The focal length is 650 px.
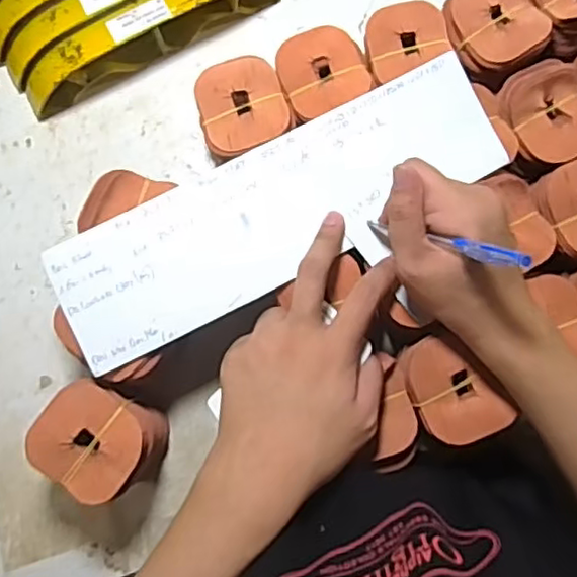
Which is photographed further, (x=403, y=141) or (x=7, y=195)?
(x=7, y=195)

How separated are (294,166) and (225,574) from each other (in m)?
0.253

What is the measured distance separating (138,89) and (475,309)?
0.340m

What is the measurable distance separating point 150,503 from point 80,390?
121 mm

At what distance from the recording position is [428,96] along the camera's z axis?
0.447 metres

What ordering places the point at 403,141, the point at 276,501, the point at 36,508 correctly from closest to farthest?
the point at 276,501 → the point at 403,141 → the point at 36,508

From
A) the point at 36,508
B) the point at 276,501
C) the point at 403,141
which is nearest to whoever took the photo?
the point at 276,501

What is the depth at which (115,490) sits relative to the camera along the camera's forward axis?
0.445 metres

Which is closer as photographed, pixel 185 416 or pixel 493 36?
pixel 493 36

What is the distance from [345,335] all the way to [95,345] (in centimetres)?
16.6

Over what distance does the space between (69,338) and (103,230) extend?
7.5 centimetres

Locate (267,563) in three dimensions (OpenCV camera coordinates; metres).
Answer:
(-0.011, 0.142, 0.372)

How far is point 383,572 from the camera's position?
1.119 feet

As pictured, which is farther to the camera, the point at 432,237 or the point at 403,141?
the point at 403,141

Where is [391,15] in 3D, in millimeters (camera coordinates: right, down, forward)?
(79, -209, 469)

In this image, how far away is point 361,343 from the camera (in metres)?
0.421

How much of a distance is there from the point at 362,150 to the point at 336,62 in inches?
2.98

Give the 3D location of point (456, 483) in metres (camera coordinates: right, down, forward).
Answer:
(0.102, 0.115, 0.414)

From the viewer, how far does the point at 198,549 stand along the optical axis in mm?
373

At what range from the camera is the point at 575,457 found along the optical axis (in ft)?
1.314

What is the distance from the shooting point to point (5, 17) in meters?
0.515

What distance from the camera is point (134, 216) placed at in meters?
0.449

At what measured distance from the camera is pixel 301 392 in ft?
1.311
